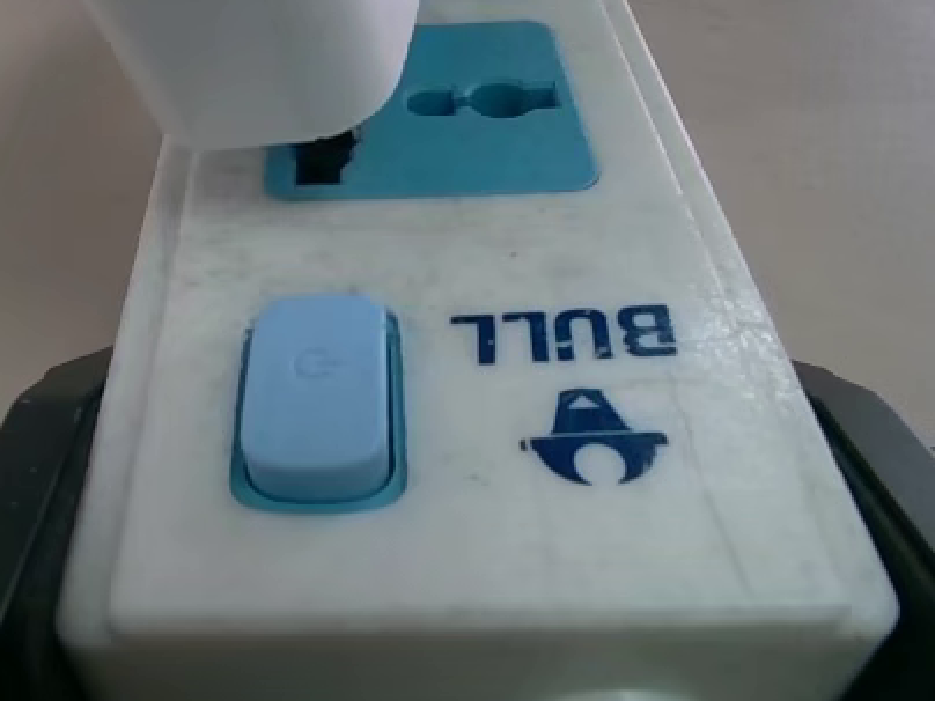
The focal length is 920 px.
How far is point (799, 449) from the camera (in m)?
0.066
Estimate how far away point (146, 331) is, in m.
0.079
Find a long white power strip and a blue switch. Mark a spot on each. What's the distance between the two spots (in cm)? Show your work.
Long white power strip: pixel (619, 567), depth ≈ 6.1 cm
Blue switch: pixel (320, 438), depth ≈ 6.6 cm
Difference across the image ≈ 2.2 cm
Depth difference = 6.6 − 6.1 = 0.5 cm
Straight-line distance = √(difference across the image² + depth difference²) = √(2.2² + 0.5²) = 2.3 cm
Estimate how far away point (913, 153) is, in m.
0.146
